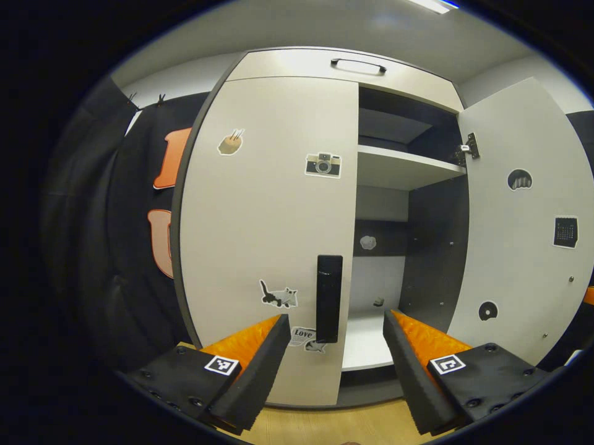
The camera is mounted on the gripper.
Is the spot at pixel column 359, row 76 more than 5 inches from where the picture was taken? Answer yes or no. yes
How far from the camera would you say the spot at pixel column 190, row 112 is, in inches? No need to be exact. ~27 inches
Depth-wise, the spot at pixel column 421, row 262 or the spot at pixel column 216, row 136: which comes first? the spot at pixel column 216, row 136
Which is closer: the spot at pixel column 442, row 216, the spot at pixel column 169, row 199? the spot at pixel column 442, row 216
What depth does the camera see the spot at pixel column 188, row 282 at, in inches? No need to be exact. ~10 inches
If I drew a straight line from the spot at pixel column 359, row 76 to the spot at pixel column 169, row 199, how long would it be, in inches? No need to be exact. ~31 inches
